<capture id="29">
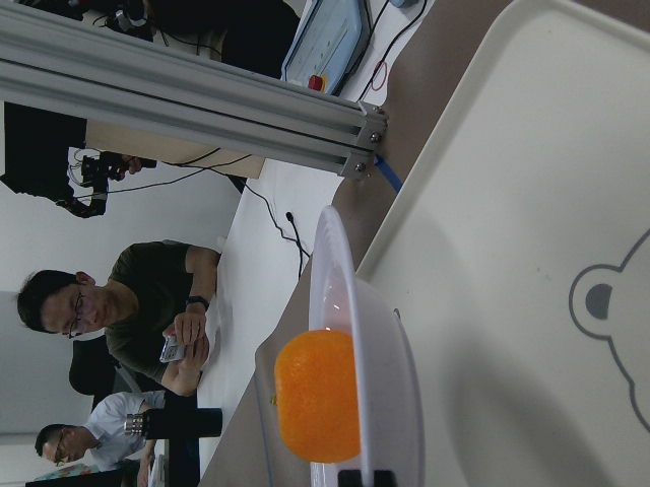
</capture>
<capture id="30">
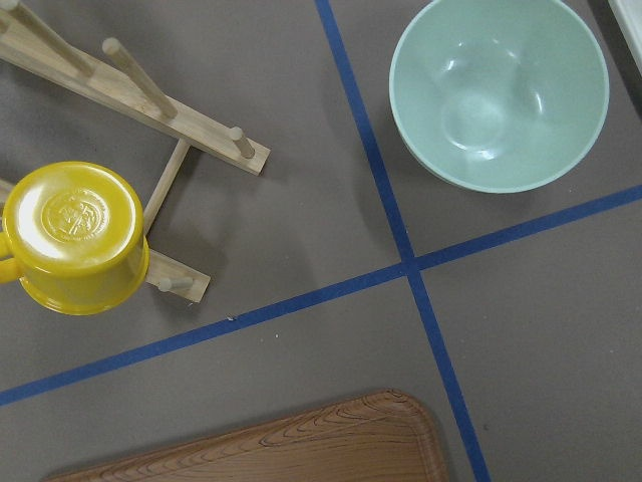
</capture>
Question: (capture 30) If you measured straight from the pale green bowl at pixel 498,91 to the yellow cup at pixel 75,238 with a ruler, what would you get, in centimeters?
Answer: around 28.5 centimeters

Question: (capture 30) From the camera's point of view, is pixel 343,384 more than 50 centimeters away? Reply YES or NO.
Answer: NO

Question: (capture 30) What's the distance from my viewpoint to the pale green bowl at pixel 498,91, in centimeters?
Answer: around 32.7 centimeters

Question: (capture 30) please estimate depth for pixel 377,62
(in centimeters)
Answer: around 34.6 centimeters

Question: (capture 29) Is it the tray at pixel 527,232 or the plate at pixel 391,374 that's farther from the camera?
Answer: the tray

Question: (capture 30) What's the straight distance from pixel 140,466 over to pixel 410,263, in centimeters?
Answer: around 23.6 centimeters

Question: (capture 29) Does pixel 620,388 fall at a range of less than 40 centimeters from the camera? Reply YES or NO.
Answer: YES

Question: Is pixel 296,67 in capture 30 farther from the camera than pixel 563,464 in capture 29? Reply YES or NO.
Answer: YES

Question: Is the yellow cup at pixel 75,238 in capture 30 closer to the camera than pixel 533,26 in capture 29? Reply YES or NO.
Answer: YES

